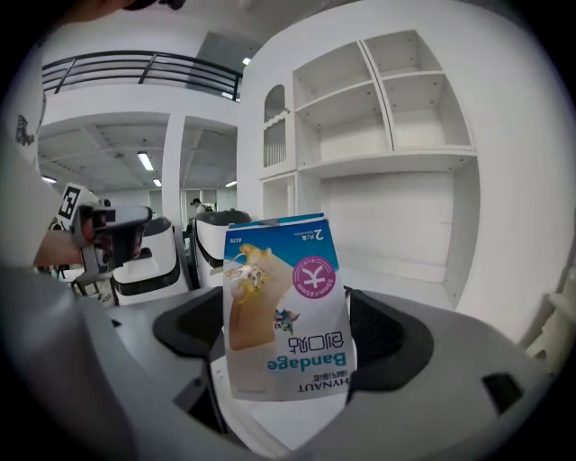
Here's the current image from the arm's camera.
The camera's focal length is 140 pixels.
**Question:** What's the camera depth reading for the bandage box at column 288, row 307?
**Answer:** 8.5 cm.

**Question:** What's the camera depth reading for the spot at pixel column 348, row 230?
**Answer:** 75.4 cm.

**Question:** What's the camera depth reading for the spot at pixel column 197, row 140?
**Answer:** 204.3 cm.

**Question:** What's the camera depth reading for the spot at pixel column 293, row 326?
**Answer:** 7.8 cm.

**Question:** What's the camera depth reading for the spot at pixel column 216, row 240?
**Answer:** 105.8 cm.

